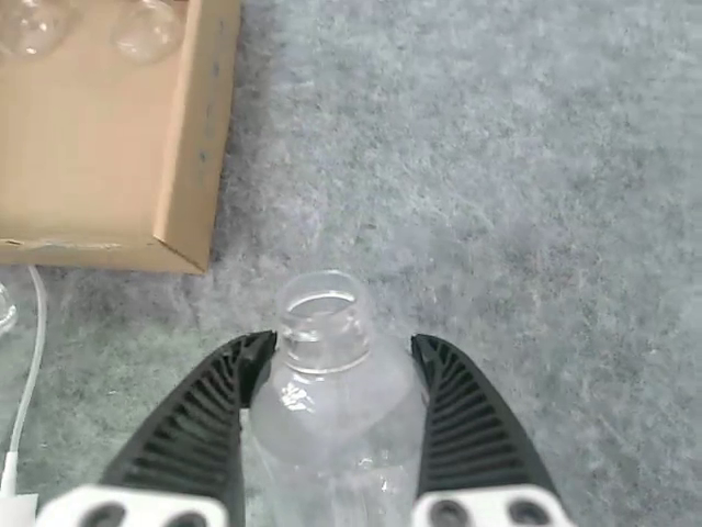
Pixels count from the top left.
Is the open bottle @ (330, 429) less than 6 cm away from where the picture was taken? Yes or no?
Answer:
no
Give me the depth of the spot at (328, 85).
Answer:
26.7 cm
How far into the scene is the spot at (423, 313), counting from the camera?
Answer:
23.5 cm
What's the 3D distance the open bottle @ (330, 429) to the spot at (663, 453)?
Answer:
16.9 cm
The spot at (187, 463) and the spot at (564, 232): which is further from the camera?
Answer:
the spot at (564, 232)
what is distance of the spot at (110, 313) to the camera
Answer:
24.2 cm
